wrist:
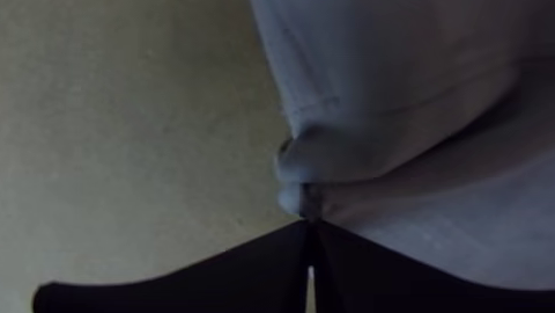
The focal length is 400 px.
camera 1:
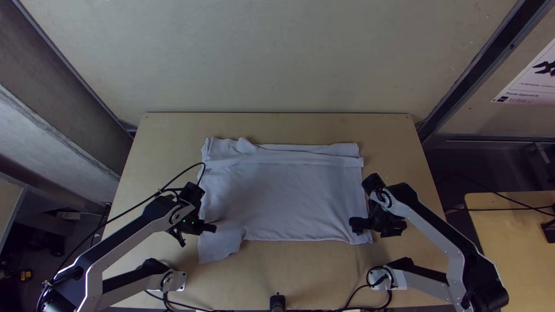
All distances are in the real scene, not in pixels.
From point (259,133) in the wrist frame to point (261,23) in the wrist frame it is 1.2 in.
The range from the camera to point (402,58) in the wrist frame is 4.0 in.
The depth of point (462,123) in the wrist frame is 4.3 in.
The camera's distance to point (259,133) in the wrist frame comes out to 4.6 in.
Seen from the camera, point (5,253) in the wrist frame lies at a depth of 5.3 in.
